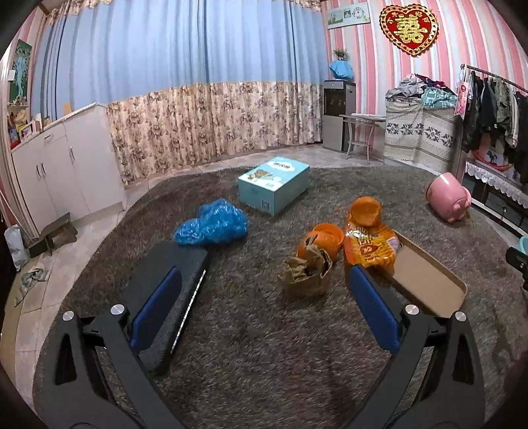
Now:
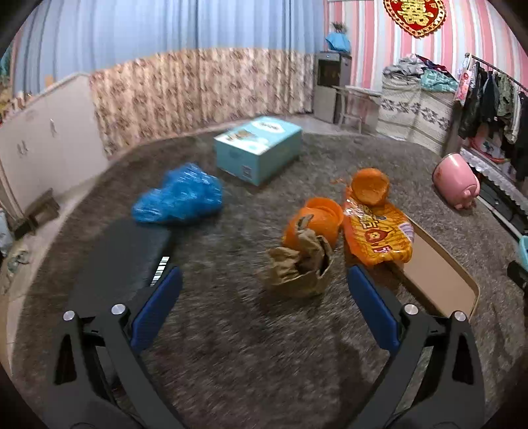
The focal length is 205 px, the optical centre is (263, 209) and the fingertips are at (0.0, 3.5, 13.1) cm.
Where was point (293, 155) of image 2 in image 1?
[303, 189]
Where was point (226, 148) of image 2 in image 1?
[247, 185]
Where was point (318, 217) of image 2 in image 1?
[322, 238]
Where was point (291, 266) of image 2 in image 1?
[301, 270]
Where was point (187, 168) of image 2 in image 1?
[220, 202]
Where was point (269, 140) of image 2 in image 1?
[282, 177]
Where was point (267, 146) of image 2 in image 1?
[280, 183]
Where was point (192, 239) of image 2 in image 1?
[224, 257]
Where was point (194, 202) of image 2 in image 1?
[225, 229]
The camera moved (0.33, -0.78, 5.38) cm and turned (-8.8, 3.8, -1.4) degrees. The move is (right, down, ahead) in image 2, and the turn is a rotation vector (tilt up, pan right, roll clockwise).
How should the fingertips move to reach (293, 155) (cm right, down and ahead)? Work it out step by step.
Match in image 1: (303, 189)
Lens distortion: small
With the camera's turn undone = (303, 189) rotated by (8.8, -3.8, 1.4) degrees = (291, 158)
Disparity in y = 158 - 155 = 3 px, too small to triangulate
Estimated depth ≈ 28.6 cm
Right of the camera ≈ 4.3 cm
Down from the camera ≈ -7.8 cm
From the fingertips = (right, down, depth) - fingertips = (4.3, -7.8, 28.6) - (0.0, 3.5, 13.1) = (4.3, -11.3, 15.5) cm
Between the fingers? no
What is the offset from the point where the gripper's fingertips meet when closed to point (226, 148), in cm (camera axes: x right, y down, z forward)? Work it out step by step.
Match in image 1: (247, 185)
Lens distortion: small
With the camera's turn undone = (247, 185) rotated by (8.8, -3.8, 1.4) degrees = (234, 151)
Disparity in x = 234 - 226 = 8 px, too small to triangulate
Estimated depth ≈ 23.7 cm
Right of the camera ≈ -4.6 cm
Down from the camera ≈ -7.5 cm
From the fingertips = (right, down, depth) - fingertips = (-4.6, -7.5, 23.7) - (0.0, 3.5, 13.1) = (-4.6, -11.0, 10.6) cm
Between the fingers? no
